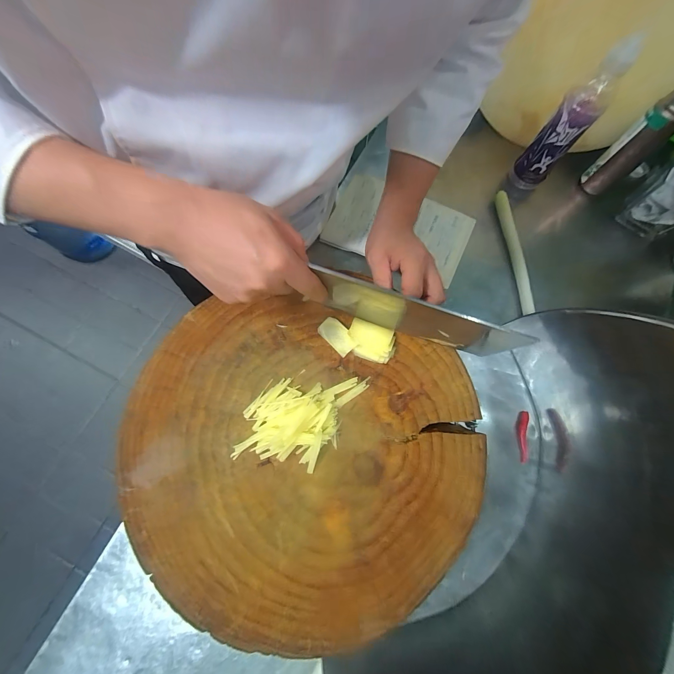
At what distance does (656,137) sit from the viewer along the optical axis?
476 mm

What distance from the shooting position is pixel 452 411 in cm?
34.1

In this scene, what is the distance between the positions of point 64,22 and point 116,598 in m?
0.579

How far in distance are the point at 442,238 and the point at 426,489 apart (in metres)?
0.431

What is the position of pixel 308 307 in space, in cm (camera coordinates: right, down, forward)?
(-3.7, -3.9, 37.2)

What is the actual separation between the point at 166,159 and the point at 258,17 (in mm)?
125

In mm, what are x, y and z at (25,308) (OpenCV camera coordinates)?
(-1436, -134, 1307)

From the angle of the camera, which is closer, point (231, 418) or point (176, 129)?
point (176, 129)

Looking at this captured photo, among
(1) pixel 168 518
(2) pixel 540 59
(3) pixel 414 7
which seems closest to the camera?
(3) pixel 414 7

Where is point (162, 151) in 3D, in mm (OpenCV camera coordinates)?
(-141, -149, 229)

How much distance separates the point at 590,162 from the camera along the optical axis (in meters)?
0.572

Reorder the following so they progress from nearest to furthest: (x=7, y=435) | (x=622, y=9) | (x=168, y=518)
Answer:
(x=168, y=518) → (x=622, y=9) → (x=7, y=435)

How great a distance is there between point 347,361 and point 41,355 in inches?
64.51

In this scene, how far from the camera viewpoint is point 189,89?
20.9 cm

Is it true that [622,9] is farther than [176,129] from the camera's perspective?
Yes

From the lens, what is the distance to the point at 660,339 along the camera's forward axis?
1.244ft

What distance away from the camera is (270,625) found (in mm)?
273

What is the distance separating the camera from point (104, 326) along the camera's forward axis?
124.8 cm

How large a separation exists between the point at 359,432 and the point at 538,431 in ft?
1.061

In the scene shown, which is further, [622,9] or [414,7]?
[622,9]

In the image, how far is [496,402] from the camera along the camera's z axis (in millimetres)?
476

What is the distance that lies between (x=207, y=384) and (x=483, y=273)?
1.727ft

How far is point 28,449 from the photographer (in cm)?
113.4
